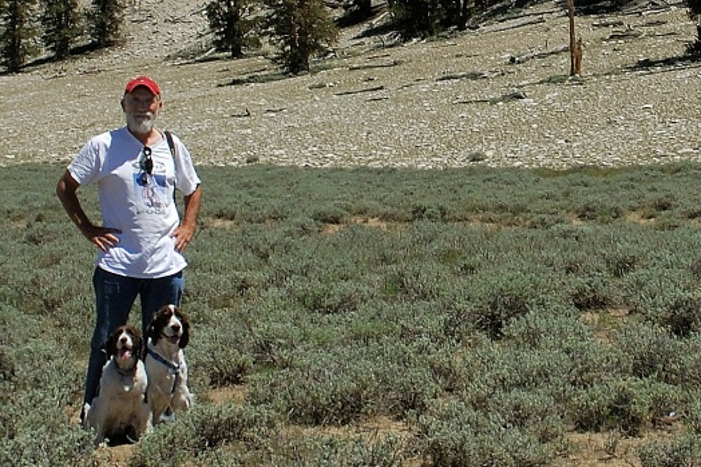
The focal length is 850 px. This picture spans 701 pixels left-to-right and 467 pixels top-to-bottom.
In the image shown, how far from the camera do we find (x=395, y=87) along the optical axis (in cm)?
4013

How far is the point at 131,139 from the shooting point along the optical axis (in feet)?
18.7

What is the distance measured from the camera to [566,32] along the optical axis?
158 feet

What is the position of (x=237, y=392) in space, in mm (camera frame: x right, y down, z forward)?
(-913, 1275, 7033)

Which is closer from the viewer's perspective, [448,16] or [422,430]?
[422,430]

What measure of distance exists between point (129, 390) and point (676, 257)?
717cm

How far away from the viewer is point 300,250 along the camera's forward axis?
12.2 metres

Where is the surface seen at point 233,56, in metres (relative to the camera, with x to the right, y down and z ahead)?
(-8.66, -13.07, 62.09)

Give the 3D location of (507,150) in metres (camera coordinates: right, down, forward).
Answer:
(4.75, -2.52, 25.49)

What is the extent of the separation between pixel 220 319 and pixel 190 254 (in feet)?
12.0

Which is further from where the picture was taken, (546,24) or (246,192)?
(546,24)

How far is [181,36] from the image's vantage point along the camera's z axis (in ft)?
245

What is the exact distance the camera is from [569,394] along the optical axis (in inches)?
242

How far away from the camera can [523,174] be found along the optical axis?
21115mm

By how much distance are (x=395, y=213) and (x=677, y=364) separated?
9384mm

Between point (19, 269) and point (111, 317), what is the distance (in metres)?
6.22

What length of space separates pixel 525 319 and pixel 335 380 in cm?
234

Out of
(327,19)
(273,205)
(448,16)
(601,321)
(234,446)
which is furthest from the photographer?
(448,16)

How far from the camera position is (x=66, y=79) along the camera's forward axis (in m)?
60.8

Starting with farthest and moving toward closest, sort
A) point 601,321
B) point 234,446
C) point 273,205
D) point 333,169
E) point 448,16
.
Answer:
point 448,16, point 333,169, point 273,205, point 601,321, point 234,446

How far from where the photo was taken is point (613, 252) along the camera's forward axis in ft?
35.6

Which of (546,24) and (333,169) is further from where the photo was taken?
(546,24)

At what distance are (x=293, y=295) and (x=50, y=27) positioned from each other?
2776 inches
